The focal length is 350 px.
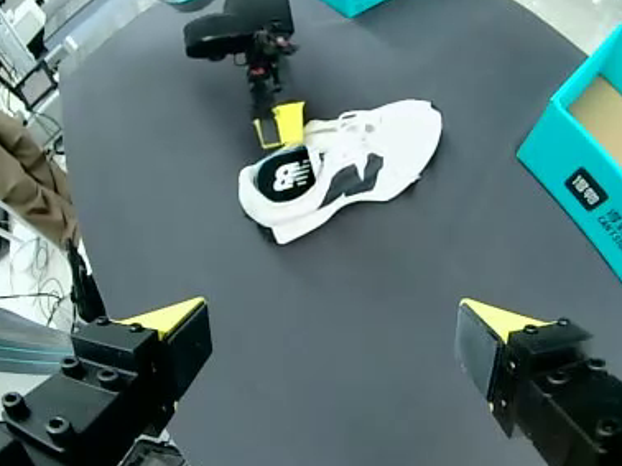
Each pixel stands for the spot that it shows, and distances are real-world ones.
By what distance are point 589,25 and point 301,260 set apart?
2.214 m

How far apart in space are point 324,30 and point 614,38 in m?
0.530

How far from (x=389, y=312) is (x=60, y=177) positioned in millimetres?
1754

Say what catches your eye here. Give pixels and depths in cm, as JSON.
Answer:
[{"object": "shoe", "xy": [351, 153], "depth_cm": 38.6}]

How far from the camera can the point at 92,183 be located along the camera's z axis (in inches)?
22.84

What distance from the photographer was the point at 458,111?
0.471m

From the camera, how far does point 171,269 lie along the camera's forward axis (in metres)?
0.496

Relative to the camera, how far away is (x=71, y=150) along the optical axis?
0.624 m

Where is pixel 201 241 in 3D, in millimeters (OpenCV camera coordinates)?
(-163, 15, 499)

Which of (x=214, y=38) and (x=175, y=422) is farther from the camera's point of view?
(x=175, y=422)

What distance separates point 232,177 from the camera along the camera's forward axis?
1.694 ft

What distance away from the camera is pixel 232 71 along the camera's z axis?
580mm

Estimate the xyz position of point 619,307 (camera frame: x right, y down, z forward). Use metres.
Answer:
(0.436, 0.132, 0.344)

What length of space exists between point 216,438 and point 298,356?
181 millimetres

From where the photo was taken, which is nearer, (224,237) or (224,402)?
(224,402)

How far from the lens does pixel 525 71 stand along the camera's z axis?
0.464 meters

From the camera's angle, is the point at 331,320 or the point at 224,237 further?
the point at 224,237

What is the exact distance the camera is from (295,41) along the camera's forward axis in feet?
1.874
